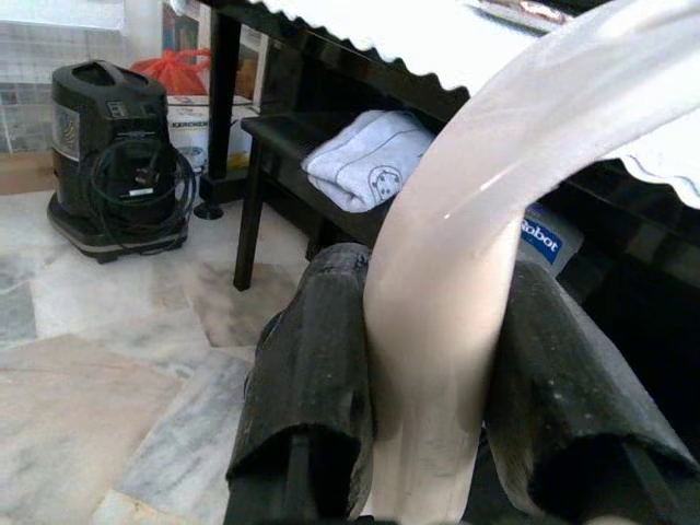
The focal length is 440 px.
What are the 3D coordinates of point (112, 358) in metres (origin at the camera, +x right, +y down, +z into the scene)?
(-0.489, 0.208, 0.903)

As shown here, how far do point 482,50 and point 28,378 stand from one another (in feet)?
3.181

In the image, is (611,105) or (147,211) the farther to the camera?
(147,211)

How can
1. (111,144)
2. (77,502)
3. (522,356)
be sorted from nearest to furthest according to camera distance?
(522,356) < (77,502) < (111,144)

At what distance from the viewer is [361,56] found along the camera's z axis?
0.742m

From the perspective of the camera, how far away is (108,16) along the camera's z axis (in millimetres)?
1232

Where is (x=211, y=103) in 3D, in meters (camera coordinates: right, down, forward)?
(-0.381, -0.421, 1.210)

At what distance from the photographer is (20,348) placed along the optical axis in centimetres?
87.3

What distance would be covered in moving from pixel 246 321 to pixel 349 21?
68.9 centimetres

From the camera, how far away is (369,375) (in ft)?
0.207

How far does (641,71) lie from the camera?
6.4cm

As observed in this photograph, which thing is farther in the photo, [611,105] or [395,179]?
[395,179]

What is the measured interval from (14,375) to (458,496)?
3.308ft

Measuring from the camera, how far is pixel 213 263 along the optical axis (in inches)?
47.38

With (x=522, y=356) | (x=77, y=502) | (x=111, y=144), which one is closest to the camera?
(x=522, y=356)

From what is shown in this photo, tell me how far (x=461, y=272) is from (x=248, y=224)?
102.2 centimetres

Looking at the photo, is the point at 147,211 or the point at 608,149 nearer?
the point at 608,149

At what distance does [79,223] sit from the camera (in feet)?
3.481

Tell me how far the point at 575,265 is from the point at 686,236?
0.574 ft

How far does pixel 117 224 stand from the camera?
1040 millimetres

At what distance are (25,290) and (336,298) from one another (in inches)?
45.63

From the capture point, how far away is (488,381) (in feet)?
0.231

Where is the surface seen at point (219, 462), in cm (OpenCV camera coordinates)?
(-23.8, 37.2, 79.8)
